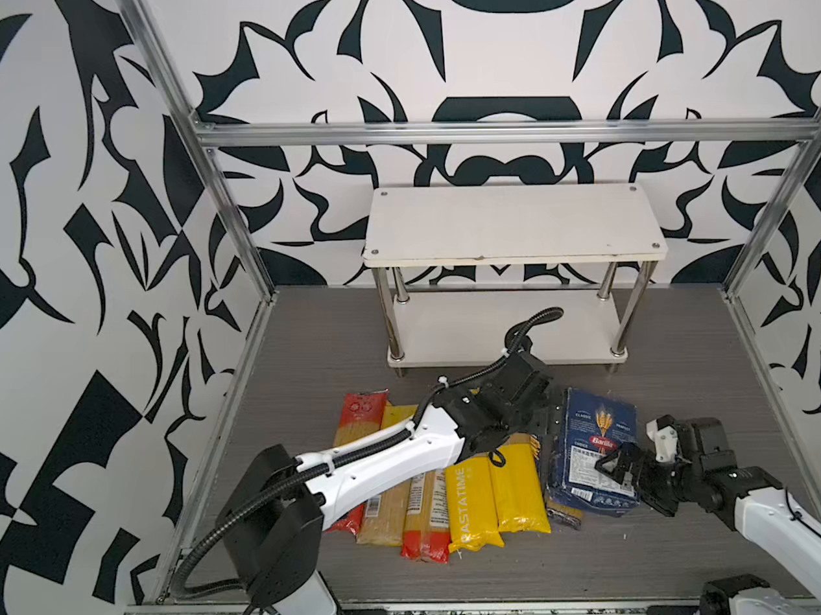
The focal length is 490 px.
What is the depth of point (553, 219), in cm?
105.0
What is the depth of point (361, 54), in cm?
85.7
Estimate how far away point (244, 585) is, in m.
0.439
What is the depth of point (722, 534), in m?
0.626
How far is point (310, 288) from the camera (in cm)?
126.2
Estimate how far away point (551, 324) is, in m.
0.663
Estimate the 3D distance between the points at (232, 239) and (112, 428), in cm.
49.7
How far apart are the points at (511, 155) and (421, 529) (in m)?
0.743
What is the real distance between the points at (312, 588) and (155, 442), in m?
0.518
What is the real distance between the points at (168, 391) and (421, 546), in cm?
54.1
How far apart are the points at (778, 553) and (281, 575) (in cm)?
52.5
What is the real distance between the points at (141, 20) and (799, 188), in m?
1.248
